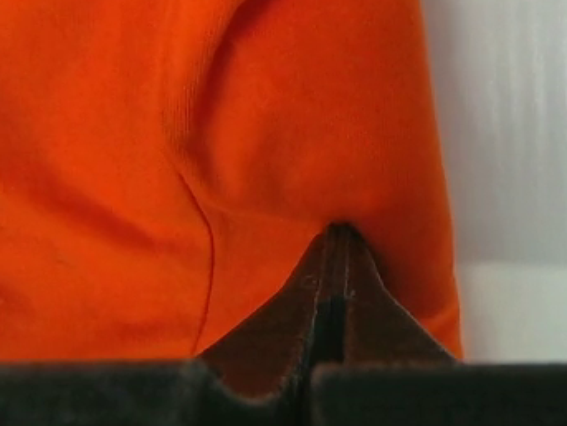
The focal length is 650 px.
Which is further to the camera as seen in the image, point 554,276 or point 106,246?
point 106,246

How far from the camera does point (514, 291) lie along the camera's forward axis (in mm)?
147

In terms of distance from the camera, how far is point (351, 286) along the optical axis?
0.359ft

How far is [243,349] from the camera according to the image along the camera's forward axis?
8.6 centimetres

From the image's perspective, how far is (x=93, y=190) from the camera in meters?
0.157

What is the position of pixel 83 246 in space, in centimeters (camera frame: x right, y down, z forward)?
(-4.8, 0.8, 16.5)

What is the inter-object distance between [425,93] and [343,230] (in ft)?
0.117

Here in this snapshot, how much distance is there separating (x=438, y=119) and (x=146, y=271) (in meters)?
0.080

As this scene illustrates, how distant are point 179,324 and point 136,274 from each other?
17 mm

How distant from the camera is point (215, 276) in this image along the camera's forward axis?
0.158 metres

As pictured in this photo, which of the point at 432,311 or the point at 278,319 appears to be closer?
the point at 278,319

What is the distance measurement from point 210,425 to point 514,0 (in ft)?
0.323

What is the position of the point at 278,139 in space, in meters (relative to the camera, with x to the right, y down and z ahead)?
(-0.001, -0.015, 0.134)

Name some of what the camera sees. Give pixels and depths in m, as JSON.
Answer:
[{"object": "cloth", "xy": [131, 43], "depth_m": 0.138}]

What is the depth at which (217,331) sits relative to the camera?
0.551 ft

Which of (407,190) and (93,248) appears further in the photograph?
(93,248)

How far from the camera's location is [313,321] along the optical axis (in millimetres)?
95

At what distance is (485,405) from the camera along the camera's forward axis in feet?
0.106
